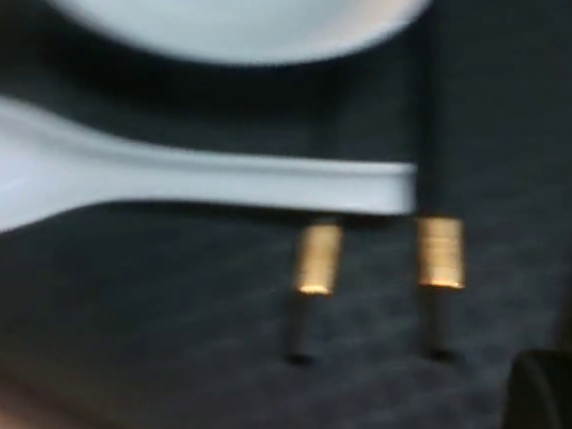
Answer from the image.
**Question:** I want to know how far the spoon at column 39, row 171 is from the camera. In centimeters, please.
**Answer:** It's about 26.5 centimetres away.

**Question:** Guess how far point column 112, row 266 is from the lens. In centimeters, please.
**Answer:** It's roughly 25.9 centimetres from the lens.

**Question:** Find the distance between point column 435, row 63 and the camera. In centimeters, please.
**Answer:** Its depth is about 28.3 centimetres.

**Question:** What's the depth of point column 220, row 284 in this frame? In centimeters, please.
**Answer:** About 25.8 centimetres.

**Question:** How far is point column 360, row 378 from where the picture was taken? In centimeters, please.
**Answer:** The camera is 25.1 centimetres from point column 360, row 378.

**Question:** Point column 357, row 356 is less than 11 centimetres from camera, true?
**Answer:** no

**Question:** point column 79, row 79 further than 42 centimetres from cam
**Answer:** no

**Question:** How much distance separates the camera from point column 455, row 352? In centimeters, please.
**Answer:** Close to 25.4 centimetres.

